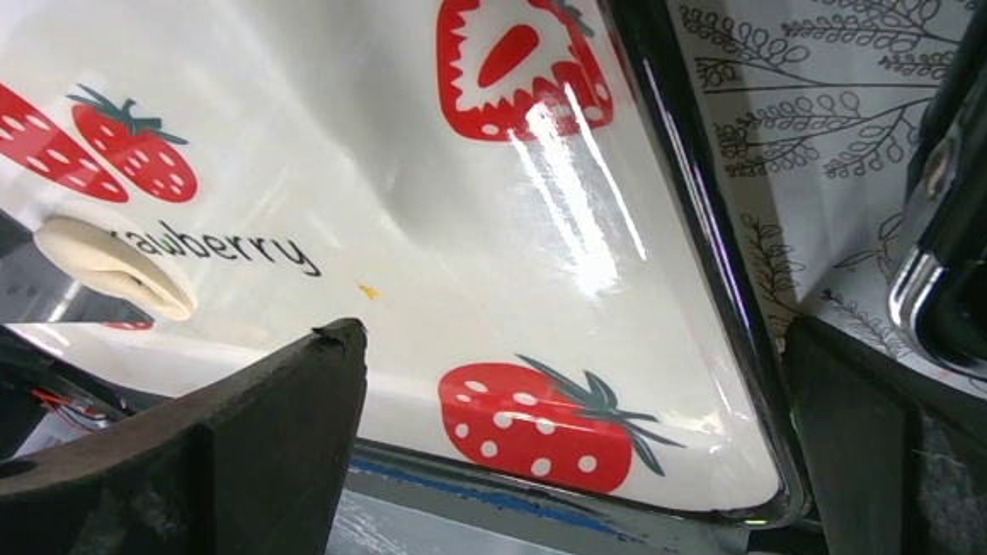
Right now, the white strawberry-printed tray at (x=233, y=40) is 8.5 centimeters from the gripper tips.
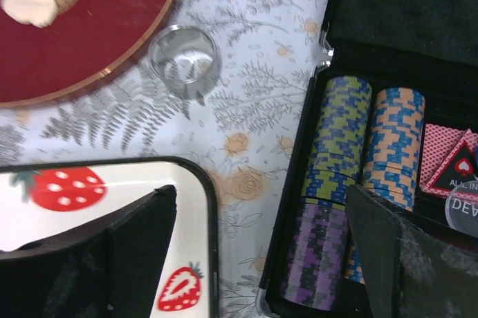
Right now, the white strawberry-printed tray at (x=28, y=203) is 23.1 centimeters from the gripper tips.
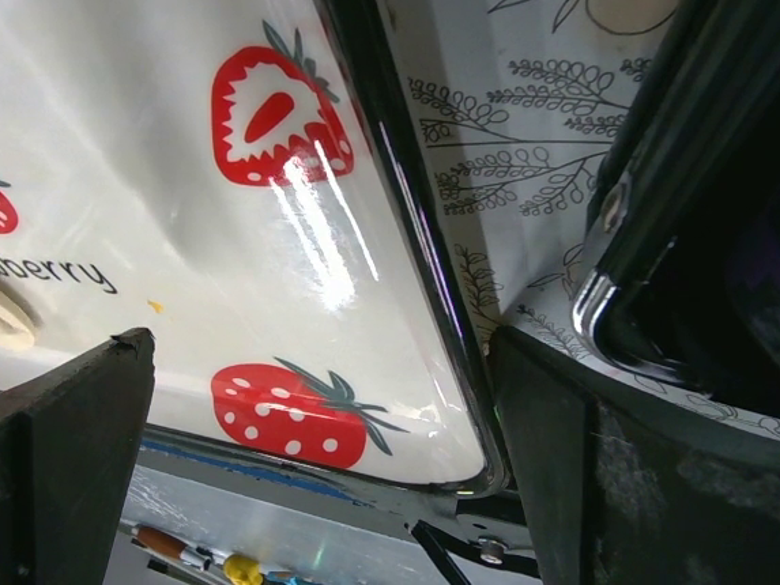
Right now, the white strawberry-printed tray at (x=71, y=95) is 8.1 centimeters from the gripper tips.
